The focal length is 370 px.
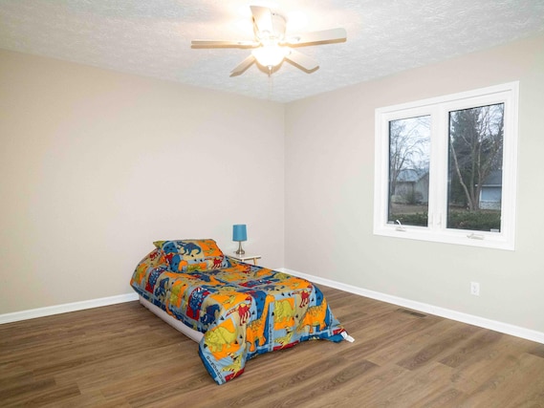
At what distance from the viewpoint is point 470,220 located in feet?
12.5

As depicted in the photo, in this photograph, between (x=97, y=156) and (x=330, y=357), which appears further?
(x=97, y=156)

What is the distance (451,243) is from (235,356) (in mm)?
2537

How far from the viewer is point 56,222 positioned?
3980mm

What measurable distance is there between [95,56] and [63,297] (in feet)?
8.39

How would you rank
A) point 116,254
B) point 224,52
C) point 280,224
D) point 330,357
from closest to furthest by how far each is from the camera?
point 330,357 → point 224,52 → point 116,254 → point 280,224

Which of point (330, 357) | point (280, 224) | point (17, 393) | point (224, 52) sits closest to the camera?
point (17, 393)

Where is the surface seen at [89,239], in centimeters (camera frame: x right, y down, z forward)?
(-203, 39, 418)

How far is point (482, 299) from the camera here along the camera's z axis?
3653 millimetres

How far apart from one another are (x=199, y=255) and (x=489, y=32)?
3472mm

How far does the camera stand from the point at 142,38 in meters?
3.33

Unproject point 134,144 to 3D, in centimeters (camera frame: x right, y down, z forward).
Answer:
(-163, -70, 443)

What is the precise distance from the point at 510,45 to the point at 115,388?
4301mm

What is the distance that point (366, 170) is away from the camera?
4.68m

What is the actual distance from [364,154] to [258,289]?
2.39 meters

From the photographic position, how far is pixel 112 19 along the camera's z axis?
117 inches

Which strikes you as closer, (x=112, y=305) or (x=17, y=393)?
(x=17, y=393)

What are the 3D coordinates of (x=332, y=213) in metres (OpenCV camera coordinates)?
(0.83, 0.13, 5.16)

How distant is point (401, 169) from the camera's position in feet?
14.6

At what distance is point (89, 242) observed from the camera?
4.18 meters

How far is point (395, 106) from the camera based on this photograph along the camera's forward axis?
14.2ft

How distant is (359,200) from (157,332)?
2.83m

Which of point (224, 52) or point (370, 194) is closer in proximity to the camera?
point (224, 52)
